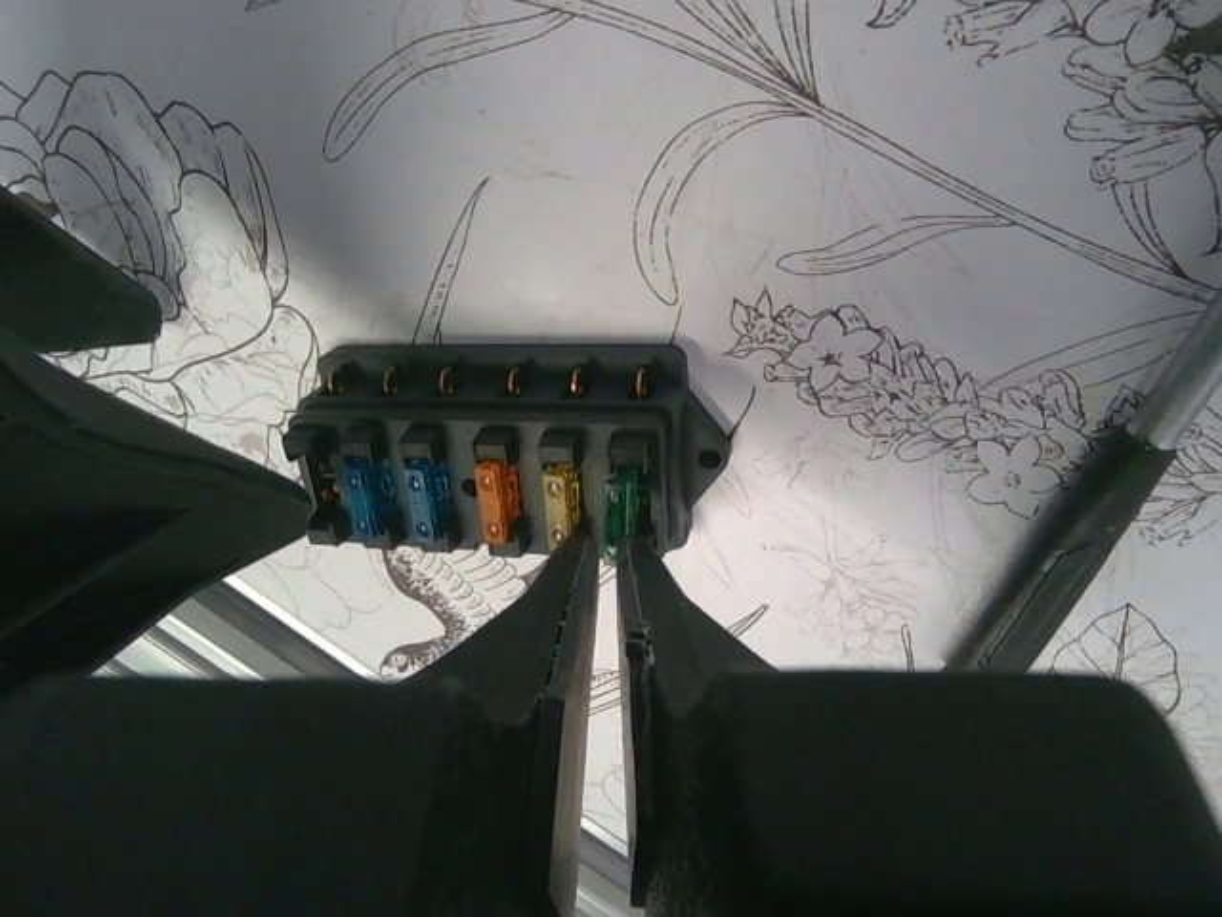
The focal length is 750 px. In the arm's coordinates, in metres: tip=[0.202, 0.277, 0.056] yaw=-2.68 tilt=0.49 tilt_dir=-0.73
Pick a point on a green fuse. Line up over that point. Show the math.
Green fuse: at (621, 505)
Where the gripper would land: (605, 515)
Offset right in the image ≈ 0.004 m
Offset up in the image ≈ 0.003 m
Image right, in the arm's axes = (cos(yaw), sin(yaw)) = (cos(-2.68), sin(-2.68)) = (-0.895, -0.445)
Image up, in the arm's axes = (-sin(yaw), cos(yaw)) = (0.445, -0.895)
Move = offset right · image right + offset up · image up = 0.004 · (-0.895, -0.445) + 0.003 · (0.445, -0.895) = (-0.002, -0.004) m
New position = tip + move = (0.202, 0.277) + (-0.002, -0.004) = (0.200, 0.273) m
Distance to move = √((-0.002)² + (-0.004)²) = 0.004 m
Lined up before moving (within 0.02 m)? 0.004 < 0.02, so yes
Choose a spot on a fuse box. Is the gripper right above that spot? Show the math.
Fuse box: at (506, 392)
Where the gripper would land: (605, 515)
Offset right in the image ≈ -0.026 m
Offset up in the image ≈ 0.021 m
Image right, in the arm's axes = (cos(yaw), sin(yaw)) = (cos(-2.68), sin(-2.68)) = (-0.895, -0.445)
Image up, in the arm's axes = (-sin(yaw), cos(yaw)) = (0.445, -0.895)
Move = offset right · image right + offset up · image up = -0.026 · (-0.895, -0.445) + 0.021 · (0.445, -0.895) = (0.033, -0.007) m
New position = tip + move = (0.202, 0.277) + (0.033, -0.007) = (0.235, 0.270) m
Distance to move = √(0.033² + (-0.007)²) = 0.034 m
Lined up (within 0.02 m)? 0.034 ≥ 0.02, so no
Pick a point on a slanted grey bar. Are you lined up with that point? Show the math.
Slanted grey bar: at (1108, 497)
Where the gripper would land: (605, 515)
Offset right in the image ≈ 0.107 m
Offset up in the image ≈ 0.004 m
Image right, in the arm's axes = (cos(yaw), sin(yaw)) = (cos(-2.68), sin(-2.68)) = (-0.895, -0.445)
Image up, in the arm's axes = (-sin(yaw), cos(yaw)) = (0.445, -0.895)
Move = offset right · image right + offset up · image up = 0.107 · (-0.895, -0.445) + 0.004 · (0.445, -0.895) = (-0.094, -0.051) m
New position = tip + move = (0.202, 0.277) + (-0.094, -0.051) = (0.108, 0.226) m
Distance to move = √((-0.094)² + (-0.051)²) = 0.107 m
Lined up (within 0.02 m)? 0.107 ≥ 0.02, so no
